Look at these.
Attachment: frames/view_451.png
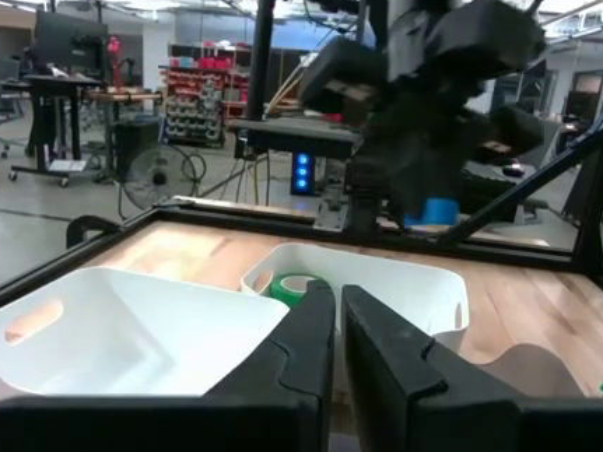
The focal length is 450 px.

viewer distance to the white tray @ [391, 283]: 488 millimetres
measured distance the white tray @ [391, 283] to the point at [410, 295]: 24 millimetres
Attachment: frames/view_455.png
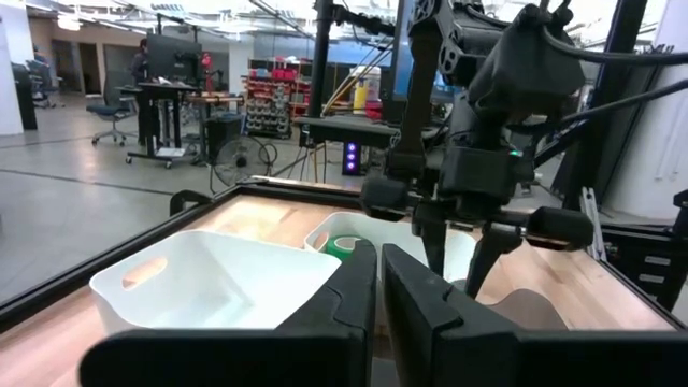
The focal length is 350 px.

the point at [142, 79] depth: 3263 millimetres
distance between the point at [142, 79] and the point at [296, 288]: 3649 millimetres
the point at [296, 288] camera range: 382 millimetres
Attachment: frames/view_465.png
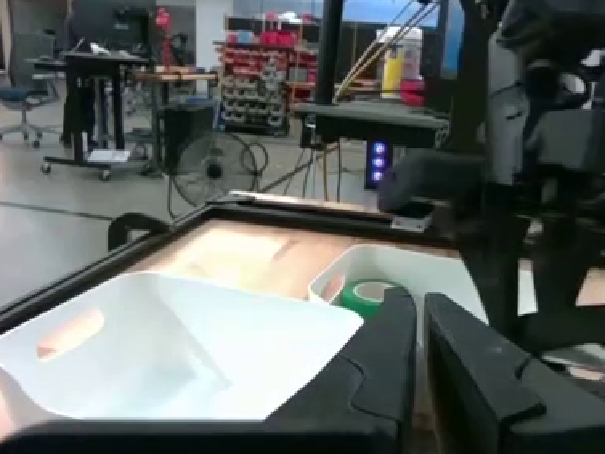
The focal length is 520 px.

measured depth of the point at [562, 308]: 275 millimetres
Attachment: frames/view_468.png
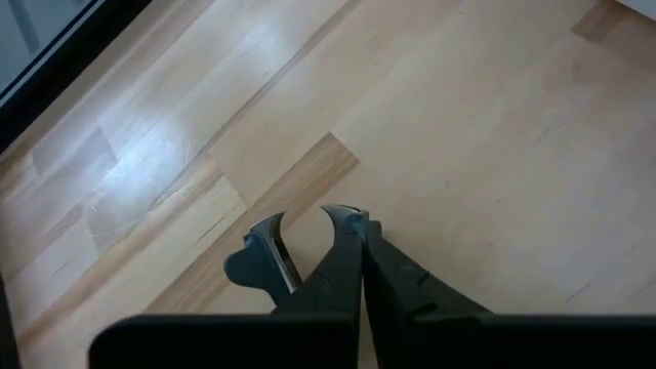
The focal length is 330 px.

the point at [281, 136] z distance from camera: 166 millimetres
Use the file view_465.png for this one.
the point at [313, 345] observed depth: 379 millimetres
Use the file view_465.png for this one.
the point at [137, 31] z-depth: 3465 millimetres
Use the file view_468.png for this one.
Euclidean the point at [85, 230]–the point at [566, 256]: 232 millimetres
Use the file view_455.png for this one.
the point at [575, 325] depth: 410 millimetres
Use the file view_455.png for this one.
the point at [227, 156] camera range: 3318 millimetres
